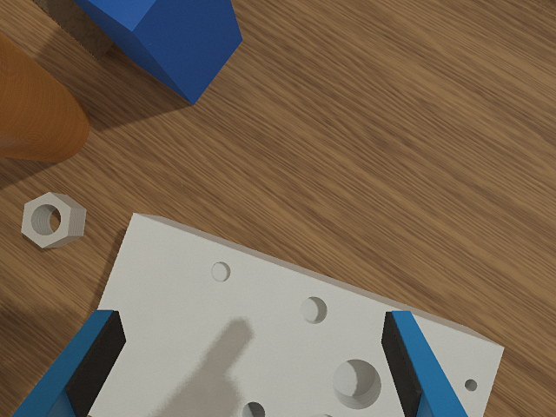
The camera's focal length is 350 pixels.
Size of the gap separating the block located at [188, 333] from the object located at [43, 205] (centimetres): 4.8
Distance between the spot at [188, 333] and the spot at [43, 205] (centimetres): 13.4
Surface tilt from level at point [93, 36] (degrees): 77
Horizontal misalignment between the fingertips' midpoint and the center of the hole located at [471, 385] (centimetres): 11.3
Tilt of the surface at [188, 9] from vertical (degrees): 0
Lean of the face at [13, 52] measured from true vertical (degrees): 8
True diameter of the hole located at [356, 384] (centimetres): 2.6
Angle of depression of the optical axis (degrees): 84
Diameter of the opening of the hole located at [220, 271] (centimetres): 1.1
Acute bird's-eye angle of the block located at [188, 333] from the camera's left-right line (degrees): 19
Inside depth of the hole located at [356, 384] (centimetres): 1.5
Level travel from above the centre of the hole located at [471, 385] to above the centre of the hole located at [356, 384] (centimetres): 5.8
